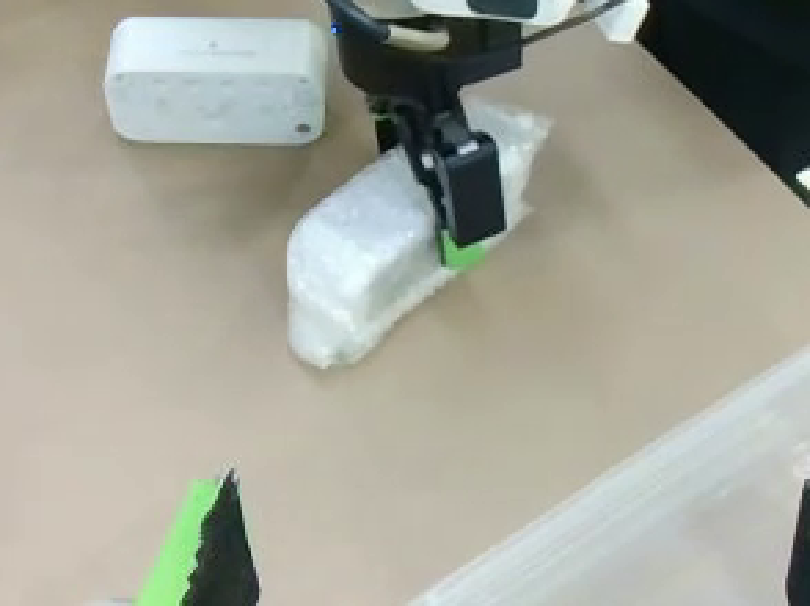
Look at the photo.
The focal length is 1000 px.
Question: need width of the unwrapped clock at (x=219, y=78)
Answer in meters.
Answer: 0.080 m

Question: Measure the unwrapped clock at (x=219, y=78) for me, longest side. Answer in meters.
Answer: 0.136 m

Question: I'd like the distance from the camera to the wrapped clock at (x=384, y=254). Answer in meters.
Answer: 0.501 m

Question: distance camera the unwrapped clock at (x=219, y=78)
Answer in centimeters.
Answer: 57.8 cm

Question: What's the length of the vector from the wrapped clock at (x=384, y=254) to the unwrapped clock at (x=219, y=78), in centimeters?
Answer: 16.5 cm

